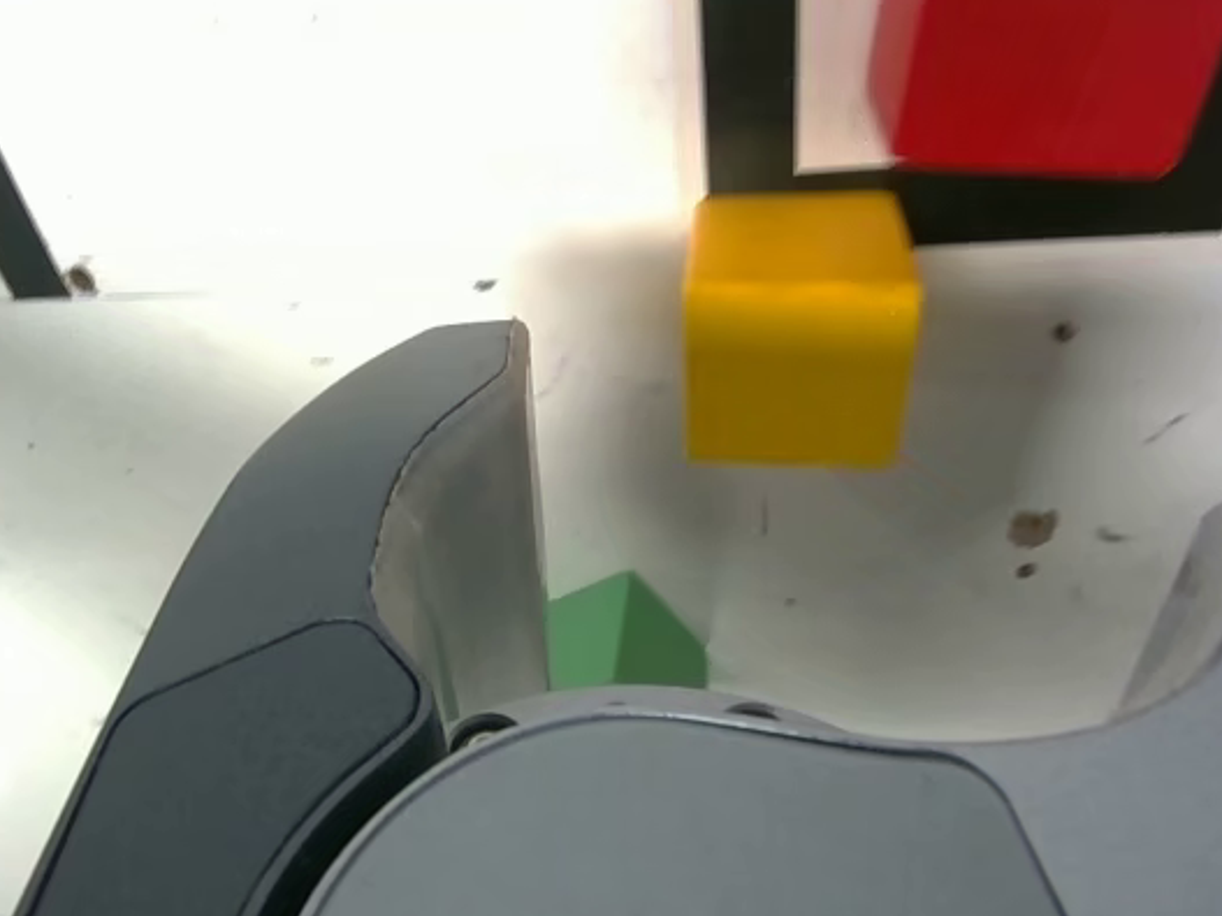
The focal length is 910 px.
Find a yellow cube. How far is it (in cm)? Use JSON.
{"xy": [803, 318], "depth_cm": 15.4}
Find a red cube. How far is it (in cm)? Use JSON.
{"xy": [1044, 19], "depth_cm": 12.4}
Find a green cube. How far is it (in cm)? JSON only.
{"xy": [622, 634], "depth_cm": 24.2}
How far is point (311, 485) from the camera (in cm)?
9.1
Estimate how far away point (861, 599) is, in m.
0.246
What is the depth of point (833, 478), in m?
0.226
